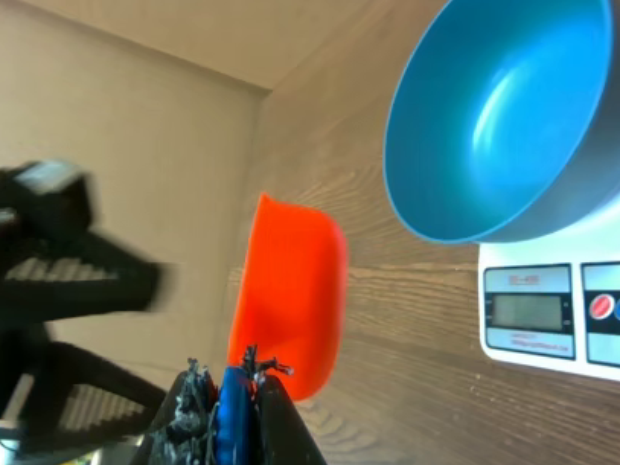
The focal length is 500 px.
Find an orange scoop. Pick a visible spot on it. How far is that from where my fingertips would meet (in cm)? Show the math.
Where the fingertips would meet: at (243, 398), depth ~ 9.5 cm
Orange scoop: at (294, 278), depth ~ 13.5 cm
Forward = object depth - fingertip depth = 13.5 - 9.5 = 4.0 cm
Right of the fingertips ~ 1.4 cm
Down from the fingertips ~ -1.8 cm
Distance = sqrt(forward**2 + right**2 + down**2) = sqrt(4.0**2 + 1.4**2 + (-1.8)**2) = 4.6 cm
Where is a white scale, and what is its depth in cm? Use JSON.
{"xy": [605, 302], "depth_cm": 26.9}
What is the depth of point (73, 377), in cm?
24.8
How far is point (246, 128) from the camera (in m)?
1.070
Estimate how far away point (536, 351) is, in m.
0.305
